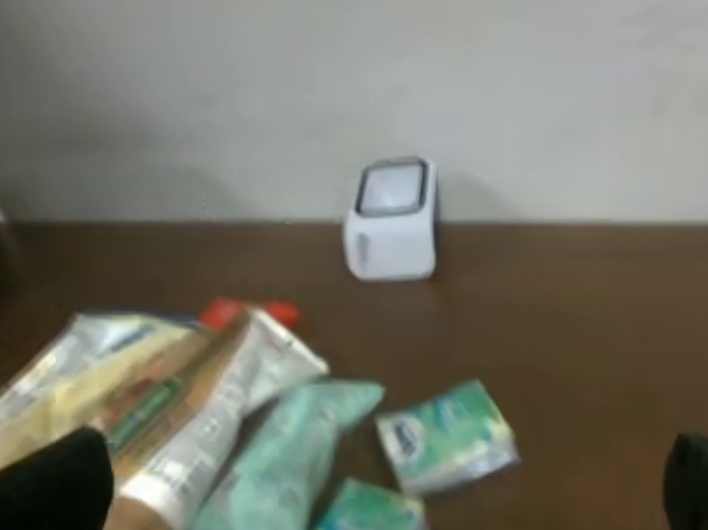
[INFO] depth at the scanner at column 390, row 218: 559 mm
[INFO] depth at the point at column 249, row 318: 490 mm
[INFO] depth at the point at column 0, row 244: 931 mm
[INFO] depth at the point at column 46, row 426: 421 mm
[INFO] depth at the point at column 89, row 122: 844 mm
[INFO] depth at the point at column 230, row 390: 394 mm
